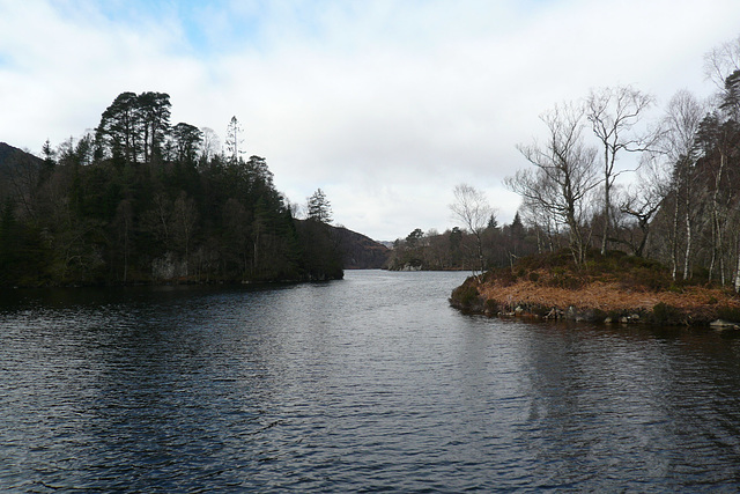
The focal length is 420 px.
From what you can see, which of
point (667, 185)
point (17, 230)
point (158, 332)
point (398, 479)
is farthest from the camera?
point (17, 230)

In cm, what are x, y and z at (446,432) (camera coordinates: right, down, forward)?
(195, 470, 1072)

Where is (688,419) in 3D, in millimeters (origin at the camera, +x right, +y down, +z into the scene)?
(8383, 4534, 11109)

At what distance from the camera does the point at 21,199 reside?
76.4m

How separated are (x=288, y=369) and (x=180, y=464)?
27.4 feet

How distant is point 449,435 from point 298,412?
4420mm

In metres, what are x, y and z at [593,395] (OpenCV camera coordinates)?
(7.09, 4.69, 13.38)

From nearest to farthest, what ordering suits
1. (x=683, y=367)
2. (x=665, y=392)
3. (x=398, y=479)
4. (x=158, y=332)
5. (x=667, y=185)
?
(x=398, y=479) → (x=665, y=392) → (x=683, y=367) → (x=158, y=332) → (x=667, y=185)

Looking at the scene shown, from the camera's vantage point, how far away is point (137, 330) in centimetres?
2695

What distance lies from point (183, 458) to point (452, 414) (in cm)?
698

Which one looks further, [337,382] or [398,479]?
[337,382]

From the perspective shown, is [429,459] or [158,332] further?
[158,332]

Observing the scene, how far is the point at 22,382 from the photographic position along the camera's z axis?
1527cm

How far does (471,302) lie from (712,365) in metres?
22.3

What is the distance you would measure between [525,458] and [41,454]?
1087 cm

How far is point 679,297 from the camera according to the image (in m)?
27.4

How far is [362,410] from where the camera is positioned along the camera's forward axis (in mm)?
12477

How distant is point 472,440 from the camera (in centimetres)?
1019

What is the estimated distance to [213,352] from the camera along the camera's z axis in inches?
819

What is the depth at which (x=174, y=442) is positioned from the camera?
10227mm

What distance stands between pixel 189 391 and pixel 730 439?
15247 millimetres

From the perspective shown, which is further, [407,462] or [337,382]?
[337,382]

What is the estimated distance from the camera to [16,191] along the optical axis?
78625 millimetres
